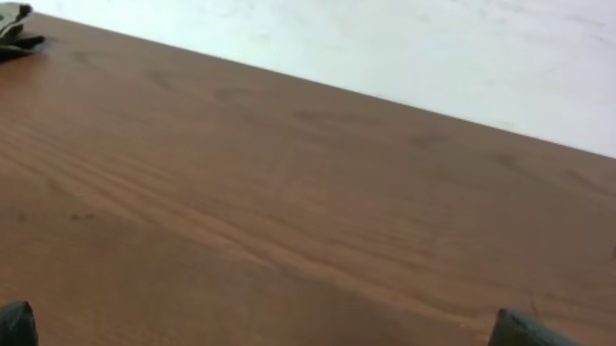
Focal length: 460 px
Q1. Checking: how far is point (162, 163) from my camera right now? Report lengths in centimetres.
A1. ~41 centimetres

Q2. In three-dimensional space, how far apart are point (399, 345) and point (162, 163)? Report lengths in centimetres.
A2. ~25 centimetres

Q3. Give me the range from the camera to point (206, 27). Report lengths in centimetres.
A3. ~63 centimetres

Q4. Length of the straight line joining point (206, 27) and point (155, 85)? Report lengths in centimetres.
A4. ~14 centimetres

